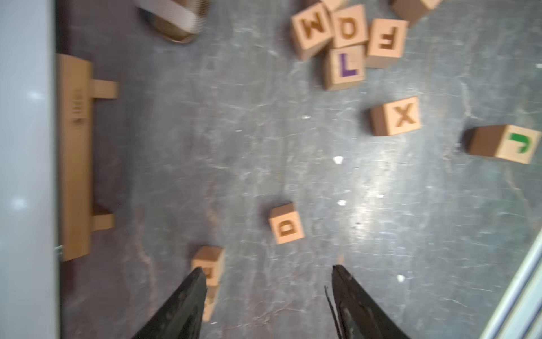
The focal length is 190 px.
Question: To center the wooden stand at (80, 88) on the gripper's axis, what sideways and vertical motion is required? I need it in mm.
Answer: left 183 mm, then up 69 mm

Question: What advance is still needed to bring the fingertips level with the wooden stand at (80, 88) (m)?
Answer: 0.134 m

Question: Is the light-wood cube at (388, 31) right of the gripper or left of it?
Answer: right

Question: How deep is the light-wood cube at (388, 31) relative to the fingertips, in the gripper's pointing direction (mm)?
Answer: 148 mm

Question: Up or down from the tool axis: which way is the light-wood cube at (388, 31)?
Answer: up

